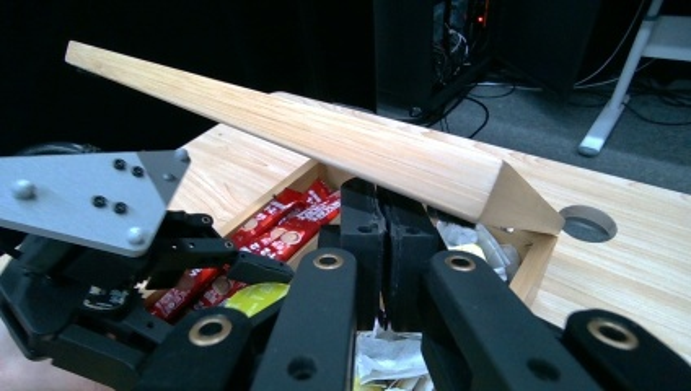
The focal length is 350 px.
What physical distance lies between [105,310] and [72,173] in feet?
0.21

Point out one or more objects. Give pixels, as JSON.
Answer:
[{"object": "raised wooden lid", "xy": [312, 137]}]

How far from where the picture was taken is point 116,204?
0.422ft

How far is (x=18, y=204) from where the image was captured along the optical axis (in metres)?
0.11

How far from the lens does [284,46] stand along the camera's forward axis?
1222 mm

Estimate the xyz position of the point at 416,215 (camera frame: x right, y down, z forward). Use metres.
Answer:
(0.018, 0.005, 0.087)

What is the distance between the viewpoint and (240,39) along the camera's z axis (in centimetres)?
108.6

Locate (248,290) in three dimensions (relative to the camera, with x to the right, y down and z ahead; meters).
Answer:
(-0.061, 0.061, 0.227)

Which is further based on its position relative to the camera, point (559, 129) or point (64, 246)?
point (559, 129)

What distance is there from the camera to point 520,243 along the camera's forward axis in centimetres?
25.7

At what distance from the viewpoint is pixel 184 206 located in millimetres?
455

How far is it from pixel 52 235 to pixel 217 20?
3.488 feet

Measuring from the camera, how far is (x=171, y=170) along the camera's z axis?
6.10 inches

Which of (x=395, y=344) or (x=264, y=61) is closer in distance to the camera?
(x=395, y=344)

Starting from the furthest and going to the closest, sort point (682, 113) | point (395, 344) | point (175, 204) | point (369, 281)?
1. point (682, 113)
2. point (175, 204)
3. point (395, 344)
4. point (369, 281)

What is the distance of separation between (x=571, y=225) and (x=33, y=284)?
1.365 feet

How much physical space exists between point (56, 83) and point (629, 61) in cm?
186.9

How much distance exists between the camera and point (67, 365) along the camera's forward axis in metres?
0.15
